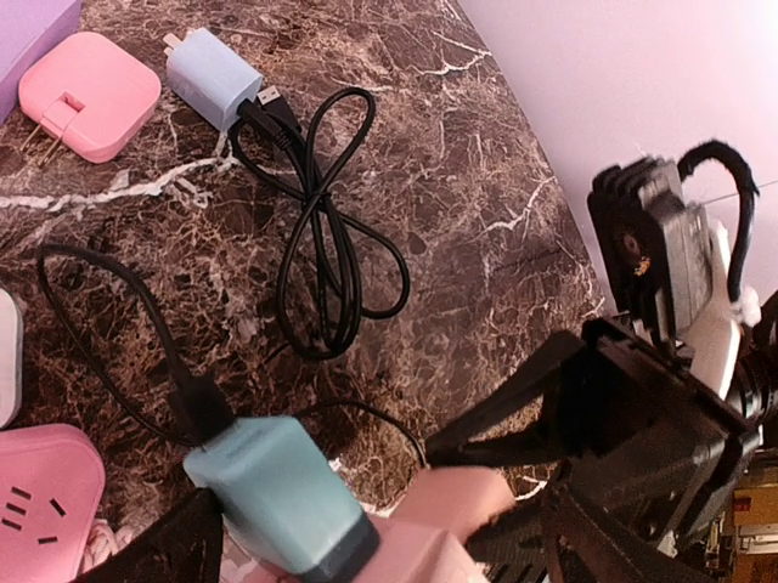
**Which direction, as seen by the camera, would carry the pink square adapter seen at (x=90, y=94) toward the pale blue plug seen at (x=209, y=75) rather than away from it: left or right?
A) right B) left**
A)

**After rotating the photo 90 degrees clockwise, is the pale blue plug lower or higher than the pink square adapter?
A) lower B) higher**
A)

